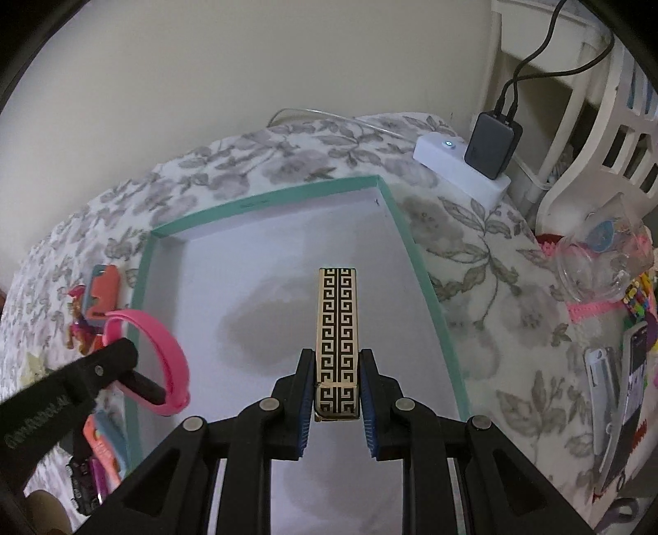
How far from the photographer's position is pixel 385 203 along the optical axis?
0.678 feet

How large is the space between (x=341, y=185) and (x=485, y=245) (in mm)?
146

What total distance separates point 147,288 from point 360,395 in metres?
0.206

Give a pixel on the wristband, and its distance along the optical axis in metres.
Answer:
(165,362), 0.098 metres

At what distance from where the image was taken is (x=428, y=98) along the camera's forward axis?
32.8cm

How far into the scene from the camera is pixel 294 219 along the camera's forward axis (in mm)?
223

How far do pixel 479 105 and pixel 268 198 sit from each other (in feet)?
1.437

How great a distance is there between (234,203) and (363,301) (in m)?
0.142

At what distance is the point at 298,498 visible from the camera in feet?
0.401

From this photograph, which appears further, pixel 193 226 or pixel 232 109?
pixel 232 109

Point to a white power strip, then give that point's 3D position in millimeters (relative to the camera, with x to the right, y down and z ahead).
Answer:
(457, 167), at (134, -133, 228)

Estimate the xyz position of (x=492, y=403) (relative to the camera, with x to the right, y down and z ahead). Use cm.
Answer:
(11.5, 8.3, 14.3)

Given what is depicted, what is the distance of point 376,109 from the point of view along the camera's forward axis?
0.349 meters

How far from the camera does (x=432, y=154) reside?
0.243 meters

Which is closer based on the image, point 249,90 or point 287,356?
point 287,356

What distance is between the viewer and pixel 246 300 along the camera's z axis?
0.623 ft

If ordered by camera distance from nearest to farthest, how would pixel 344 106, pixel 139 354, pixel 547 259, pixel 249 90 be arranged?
pixel 139 354
pixel 547 259
pixel 249 90
pixel 344 106

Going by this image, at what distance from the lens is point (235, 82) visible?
270mm

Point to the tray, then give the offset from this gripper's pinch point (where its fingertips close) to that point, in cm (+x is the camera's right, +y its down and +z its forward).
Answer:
(267,198), offset (-5.9, -11.7, 7.9)

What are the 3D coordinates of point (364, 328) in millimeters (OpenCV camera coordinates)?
(22, 27, 174)
